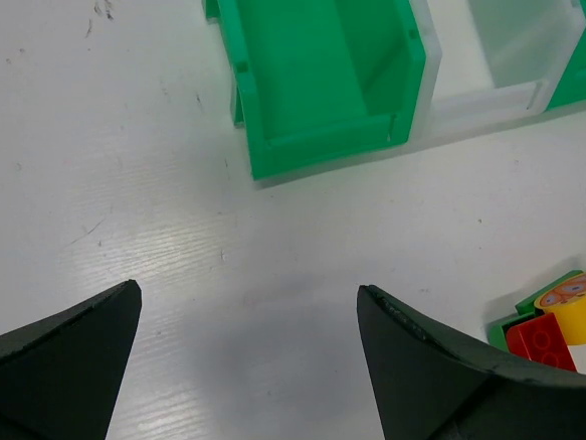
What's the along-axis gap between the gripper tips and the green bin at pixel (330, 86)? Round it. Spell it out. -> Twenty-two centimetres.
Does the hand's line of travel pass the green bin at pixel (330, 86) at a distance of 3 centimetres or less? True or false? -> False.
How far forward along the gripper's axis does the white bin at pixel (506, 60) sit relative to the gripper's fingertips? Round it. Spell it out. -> Twenty-four centimetres.
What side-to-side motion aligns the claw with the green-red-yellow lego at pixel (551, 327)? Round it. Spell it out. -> Right: twenty-one centimetres.
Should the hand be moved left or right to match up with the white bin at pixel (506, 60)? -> Right.
